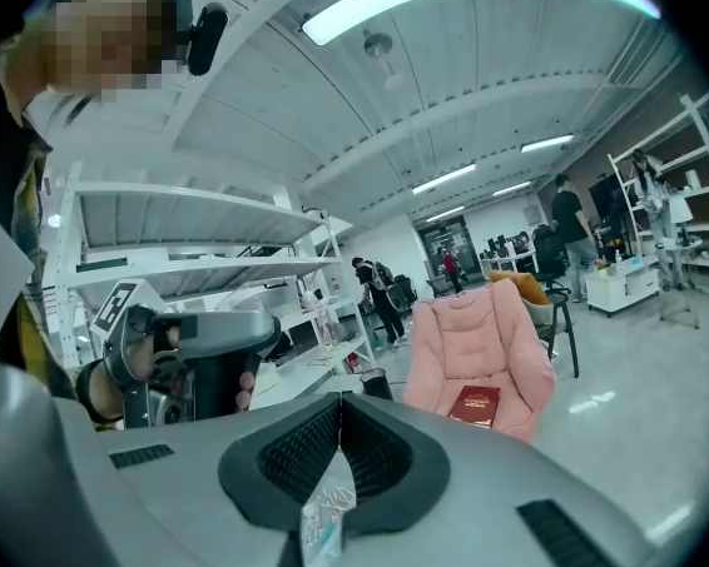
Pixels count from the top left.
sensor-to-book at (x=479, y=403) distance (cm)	62
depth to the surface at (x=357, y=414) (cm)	8
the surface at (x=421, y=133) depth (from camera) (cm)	228
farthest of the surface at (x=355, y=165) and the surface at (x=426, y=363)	surface at (x=355, y=165)
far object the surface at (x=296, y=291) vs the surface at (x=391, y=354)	surface at (x=391, y=354)
